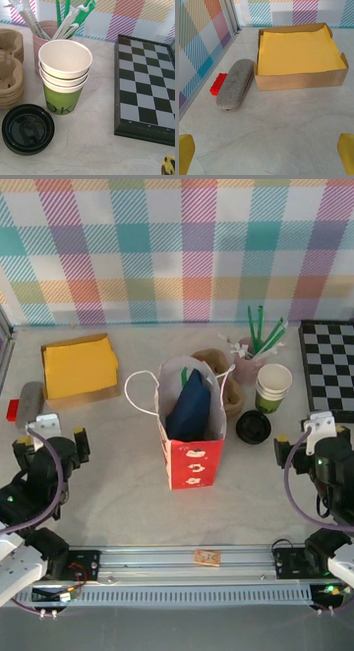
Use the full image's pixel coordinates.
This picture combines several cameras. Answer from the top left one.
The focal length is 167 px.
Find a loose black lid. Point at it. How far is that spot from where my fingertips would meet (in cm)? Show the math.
Where the fingertips would meet: at (79, 164), depth ≈ 9.3 cm
Loose black lid: at (28, 129), depth ≈ 30.8 cm
Ahead = object depth − fingertip depth = 30.8 − 9.3 = 21.5 cm
Right of the fingertips ≈ -9.1 cm
Down from the fingertips ≈ 1.5 cm
Distance = √(ahead² + right² + down²) = √(21.5² + (-9.1)² + 1.5²) = 23.4 cm
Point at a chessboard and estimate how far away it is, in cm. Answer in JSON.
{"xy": [150, 89], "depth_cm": 40.4}
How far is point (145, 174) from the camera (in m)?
0.313
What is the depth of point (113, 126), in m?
0.370
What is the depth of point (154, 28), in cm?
58.2
